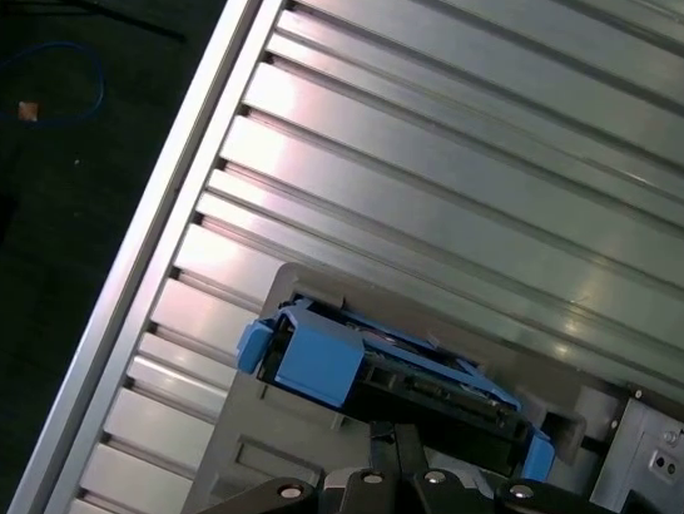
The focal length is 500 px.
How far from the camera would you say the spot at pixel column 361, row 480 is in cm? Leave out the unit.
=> 10.9
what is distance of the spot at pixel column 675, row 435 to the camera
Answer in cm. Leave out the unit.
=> 29.0
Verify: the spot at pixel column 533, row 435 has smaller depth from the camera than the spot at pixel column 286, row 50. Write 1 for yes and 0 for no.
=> 1
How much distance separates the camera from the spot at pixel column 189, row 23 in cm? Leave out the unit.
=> 115.7
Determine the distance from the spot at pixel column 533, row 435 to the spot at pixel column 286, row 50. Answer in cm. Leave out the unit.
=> 28.3
